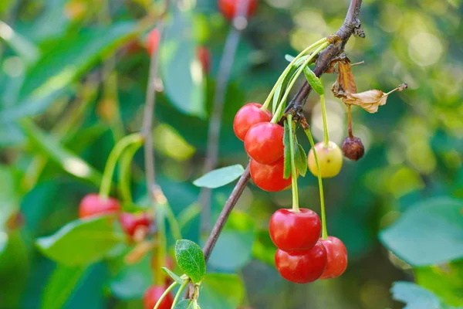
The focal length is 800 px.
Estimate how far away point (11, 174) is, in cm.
49.1
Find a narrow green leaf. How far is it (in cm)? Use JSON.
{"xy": [81, 241], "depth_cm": 37.6}
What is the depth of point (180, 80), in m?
0.43
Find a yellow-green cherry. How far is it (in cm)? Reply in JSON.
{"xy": [326, 159], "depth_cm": 27.6}
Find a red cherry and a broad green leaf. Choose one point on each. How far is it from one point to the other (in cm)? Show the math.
Red cherry: pixel (302, 264), depth ≈ 25.0 cm
Broad green leaf: pixel (182, 66), depth ≈ 43.8 cm
Difference in the image plane ≈ 9.5 cm
Depth difference = 43.8 − 25.0 = 18.8 cm
Total distance = √(difference in the image plane² + depth difference²) = √(9.5² + 18.8²) = 21.1 cm
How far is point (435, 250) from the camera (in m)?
0.36
